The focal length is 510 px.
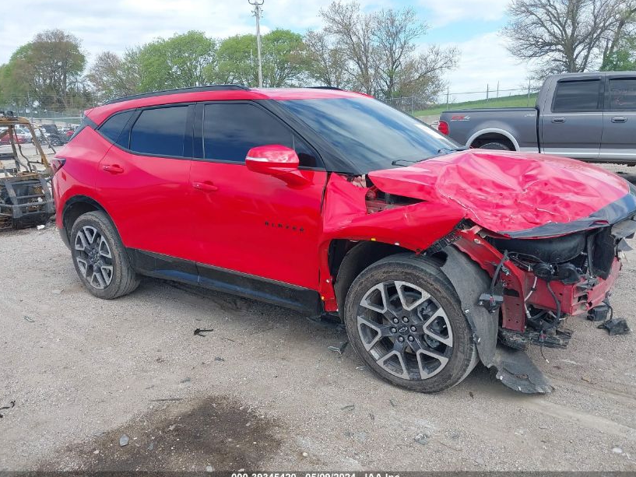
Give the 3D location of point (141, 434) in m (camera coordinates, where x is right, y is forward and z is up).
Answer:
(-0.98, 2.82, -1.08)

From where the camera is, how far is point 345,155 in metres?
3.26

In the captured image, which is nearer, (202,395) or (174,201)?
(202,395)

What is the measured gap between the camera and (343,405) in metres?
3.00

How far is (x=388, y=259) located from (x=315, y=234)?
492 mm

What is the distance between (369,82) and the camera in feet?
143

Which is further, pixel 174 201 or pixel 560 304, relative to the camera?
pixel 174 201

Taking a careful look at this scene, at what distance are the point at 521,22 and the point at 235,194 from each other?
123 ft

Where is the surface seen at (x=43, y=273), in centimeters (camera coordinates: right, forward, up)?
(-316, 588, -40)

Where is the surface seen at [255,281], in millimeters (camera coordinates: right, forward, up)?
(-447, 3666, -308)

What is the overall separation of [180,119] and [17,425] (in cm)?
241

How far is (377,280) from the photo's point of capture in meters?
3.03

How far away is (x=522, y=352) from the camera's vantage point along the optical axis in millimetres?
3166

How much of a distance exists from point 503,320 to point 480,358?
0.95 feet

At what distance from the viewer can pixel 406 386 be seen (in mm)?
3074

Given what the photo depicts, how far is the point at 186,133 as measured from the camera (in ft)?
13.1

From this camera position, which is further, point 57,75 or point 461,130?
point 57,75

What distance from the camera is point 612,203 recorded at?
114 inches

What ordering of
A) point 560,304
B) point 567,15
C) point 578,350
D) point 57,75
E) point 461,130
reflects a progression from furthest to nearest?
point 57,75 → point 567,15 → point 461,130 → point 578,350 → point 560,304

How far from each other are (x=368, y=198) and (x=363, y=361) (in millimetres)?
1052

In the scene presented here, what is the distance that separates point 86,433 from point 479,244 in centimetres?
241

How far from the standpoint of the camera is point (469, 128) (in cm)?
933

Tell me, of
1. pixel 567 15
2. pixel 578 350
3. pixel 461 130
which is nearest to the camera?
pixel 578 350
